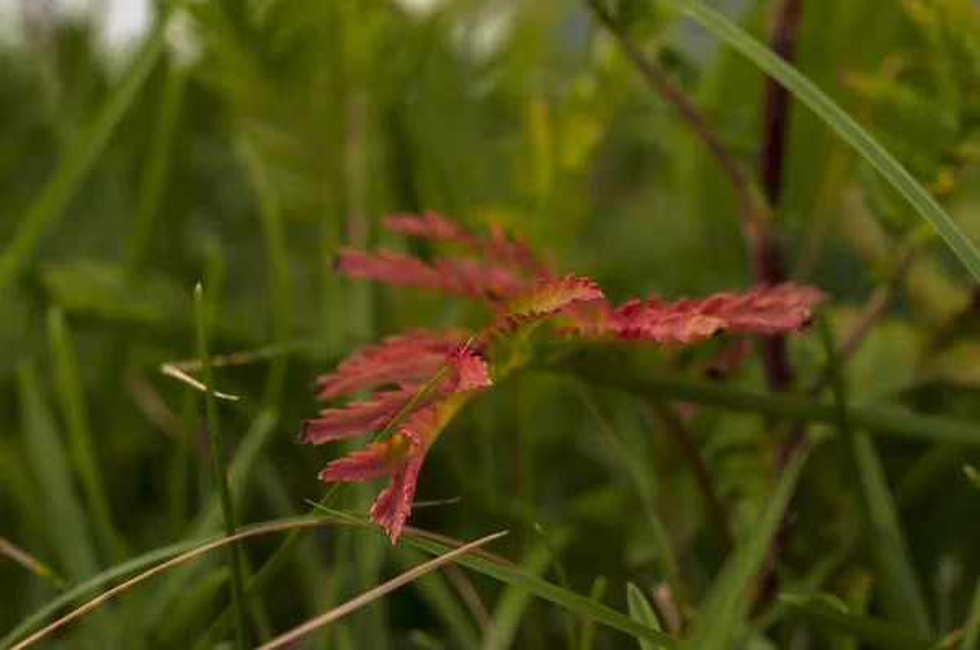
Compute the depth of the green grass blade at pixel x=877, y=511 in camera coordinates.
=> about 8.9 inches
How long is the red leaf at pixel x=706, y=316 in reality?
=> about 1.2 inches
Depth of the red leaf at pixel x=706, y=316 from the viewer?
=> about 7.4 inches
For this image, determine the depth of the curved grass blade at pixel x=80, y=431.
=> about 9.3 inches
